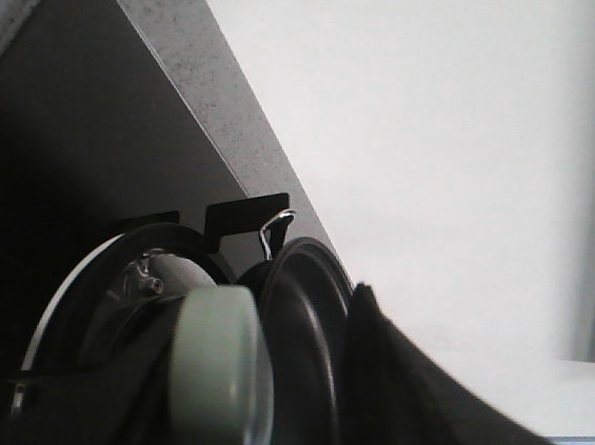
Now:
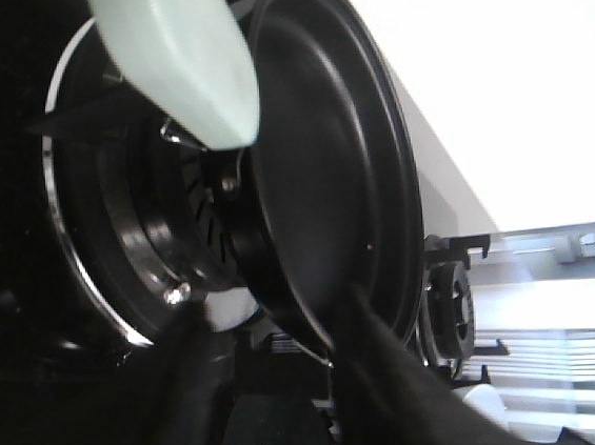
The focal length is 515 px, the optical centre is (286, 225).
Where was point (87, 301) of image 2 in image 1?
out of view
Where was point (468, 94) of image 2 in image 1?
[408, 310]
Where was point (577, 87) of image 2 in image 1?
[505, 319]
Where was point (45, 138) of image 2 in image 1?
[28, 391]
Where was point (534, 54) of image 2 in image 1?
[469, 287]
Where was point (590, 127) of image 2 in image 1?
[515, 354]
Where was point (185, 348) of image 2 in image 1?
on the gripper
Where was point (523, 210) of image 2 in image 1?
hidden
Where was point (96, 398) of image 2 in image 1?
on the gripper
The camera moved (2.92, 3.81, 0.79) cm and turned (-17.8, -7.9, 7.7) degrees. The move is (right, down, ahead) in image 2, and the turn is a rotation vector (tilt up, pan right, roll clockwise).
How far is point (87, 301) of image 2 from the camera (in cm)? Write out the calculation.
Match in image 1: out of view, so can't triangulate
Estimated depth ≈ 19.9 cm
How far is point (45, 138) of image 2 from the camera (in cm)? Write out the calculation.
Match in image 1: (28, 391)
Lens distortion: small
Without the rotation = (28, 391) rotated by (17.8, 7.9, -7.7) degrees = (134, 246)
Shift in y = 246 - 138 = 108 px
Pixels from centre = 246 - 225 = 21 px
Depth = (focal length * move down - pixels from centre * move ahead) / shift = (515 * 3.81 - 21 * 0.79) / 108 = (1962.15 - 16.59) / 108 = 1945.56 / 108 = 18.0 cm
